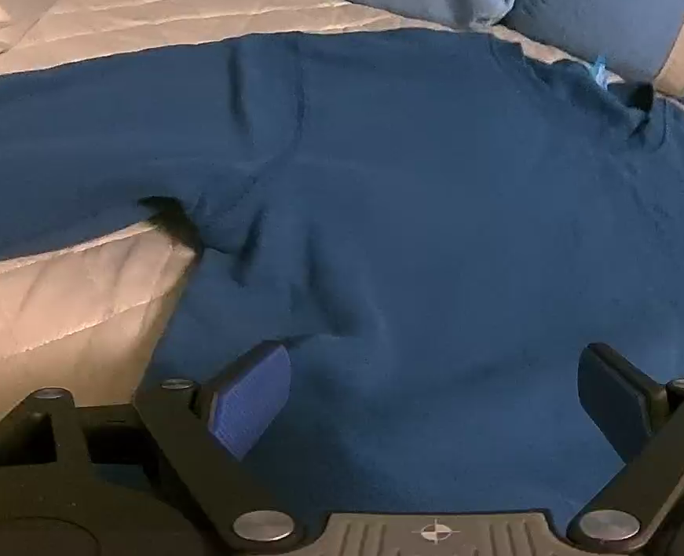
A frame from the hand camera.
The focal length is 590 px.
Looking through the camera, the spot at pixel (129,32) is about 39.6 cm away.
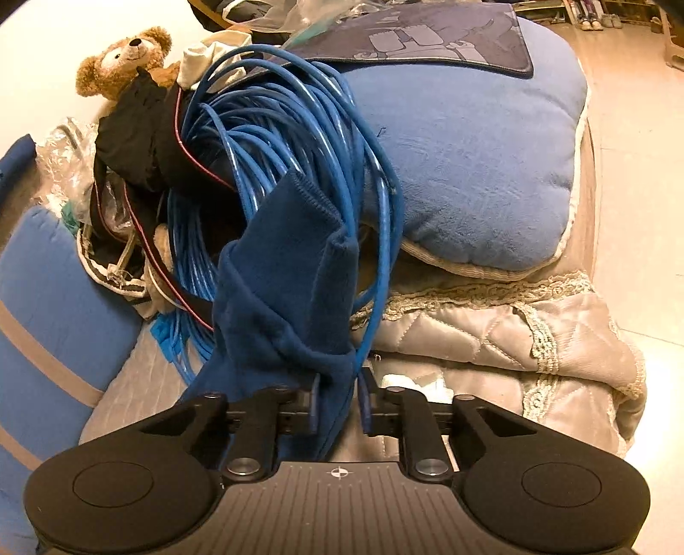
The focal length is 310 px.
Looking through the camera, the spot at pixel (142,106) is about 33.3 cm away.
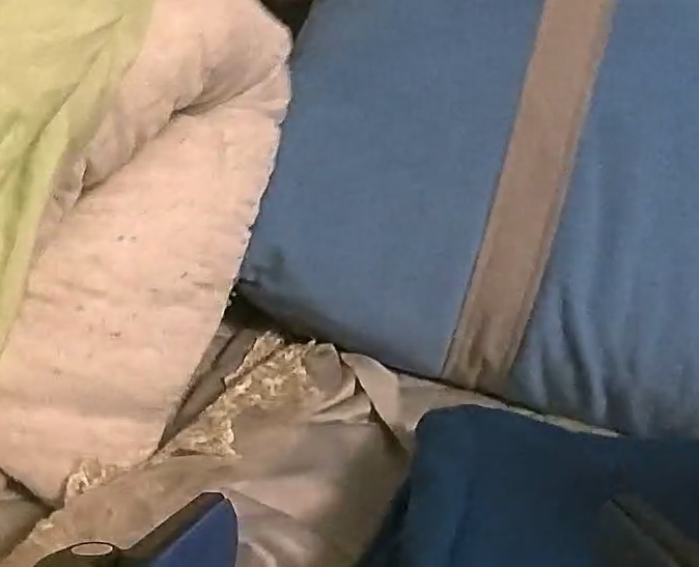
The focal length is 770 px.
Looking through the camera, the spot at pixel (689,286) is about 46.7 cm away.
